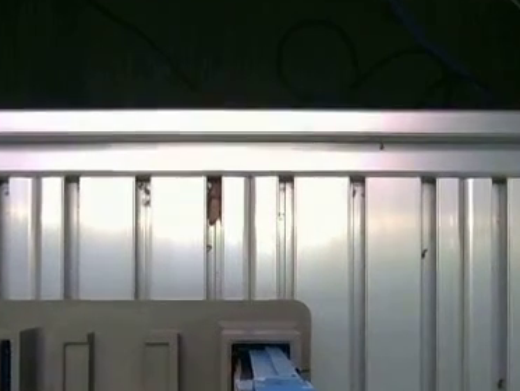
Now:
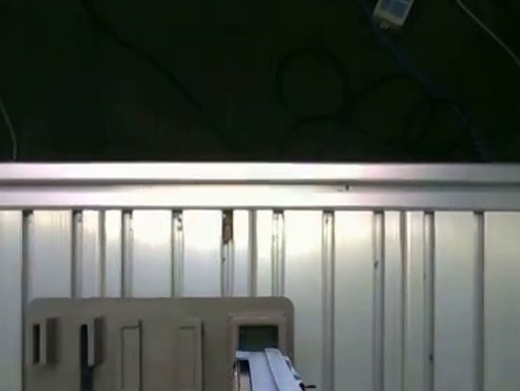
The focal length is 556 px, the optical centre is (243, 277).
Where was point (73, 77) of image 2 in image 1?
[50, 52]
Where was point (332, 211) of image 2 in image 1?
[363, 178]
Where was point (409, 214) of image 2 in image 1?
[471, 182]
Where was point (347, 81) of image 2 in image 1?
[356, 56]
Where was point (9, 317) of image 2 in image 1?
out of view
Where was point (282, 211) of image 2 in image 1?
[292, 179]
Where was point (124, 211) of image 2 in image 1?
[68, 179]
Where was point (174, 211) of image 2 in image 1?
[139, 179]
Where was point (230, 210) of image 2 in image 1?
[218, 176]
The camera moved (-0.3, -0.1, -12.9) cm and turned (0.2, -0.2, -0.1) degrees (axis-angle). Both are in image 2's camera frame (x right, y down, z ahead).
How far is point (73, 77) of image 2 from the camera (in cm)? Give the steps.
Same point in image 1: (50, 52)
Lens distortion: small
With the camera's turn undone = (50, 52) rotated by (-0.2, 0.2, 0.1) degrees = (53, 54)
Parallax in y = 54 - 77 = -23 px
Pixels from centre = 54 - 277 = -223 px
Depth = (focal length · move down - pixels from centre · move ahead) / parallax = (556 · (-0.1) - (-223) · (-12.9)) / (-23) = (-55.6 - 2876.7) / (-23) = -2932.3 / (-23) = 127.5 cm
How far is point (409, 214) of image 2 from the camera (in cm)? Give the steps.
Same point in image 1: (471, 182)
Lens distortion: small
With the camera's turn undone = (471, 182) rotated by (-0.2, 0.2, 0.1) degrees = (473, 184)
Parallax in x = 473 - 409 = 64 px
Pixels from centre = 473 - 243 = 230 px
Depth = (focal length · move right - pixels from centre · move ahead) / parallax = (556 · (-0.3) - 230 · (-12.9)) / 64 = (-166.8 - (-2967)) / 64 = 2800.2 / 64 = 43.8 cm
